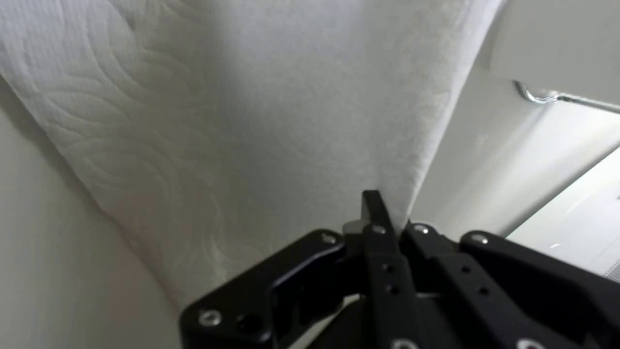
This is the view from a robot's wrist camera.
Report the depth value at the surface at 192,163. Measure in centimetres. Roughly is fine. Answer in JSON.
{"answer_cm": 16}
Depth check: is the surface at 44,216 in front of the surface at 153,277 from the camera's point of view? Answer in JSON.
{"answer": true}
Camera-to-surface at 201,102 range in centimetres? Roughly is fine. Answer in JSON.
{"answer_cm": 16}
Report the depth value at the surface at 55,166. Measure in centimetres. Roughly is fine. Answer in JSON.
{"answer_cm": 14}
What depth does the camera see the surface at 441,187 at in centimetres? Roughly is fine. Answer in JSON.
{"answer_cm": 27}
What's the distance to the surface at 72,265 from the camera position in centimetres? Roughly is fine. Answer in JSON.
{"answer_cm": 15}
Could you work out the distance between the surface at 441,187 and the surface at 192,163 in centimetres? Roughly is fine. Answer in JSON.
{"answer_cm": 19}
